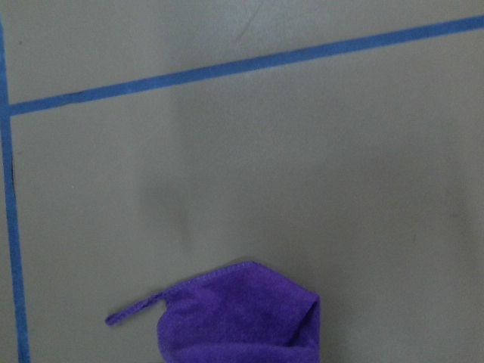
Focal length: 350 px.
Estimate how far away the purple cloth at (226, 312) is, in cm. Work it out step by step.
Real size ≈ 15.2 cm
Opposite edges: (119, 312), (319, 312)
Size in the image = 319 - 119 = 200 px
Distance from the camera = focal length × real size / size in the image = 350 × 15.2 / 200 = 26.6 cm
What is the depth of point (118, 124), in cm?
28.4
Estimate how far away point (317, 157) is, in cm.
26.5
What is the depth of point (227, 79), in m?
0.28
